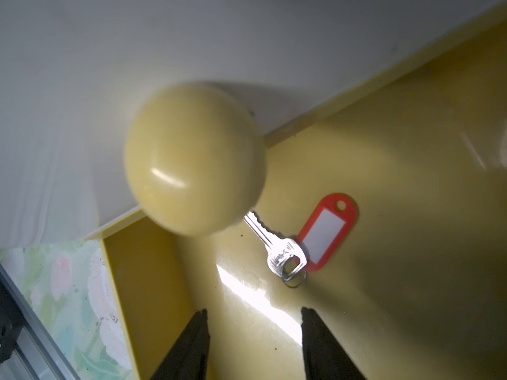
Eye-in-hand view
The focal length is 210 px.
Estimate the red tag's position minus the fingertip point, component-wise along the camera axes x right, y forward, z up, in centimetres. [5.0, 3.5, 3.7]
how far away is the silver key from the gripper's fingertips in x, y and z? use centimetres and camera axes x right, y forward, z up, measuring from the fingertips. [2.2, 4.4, 1.8]
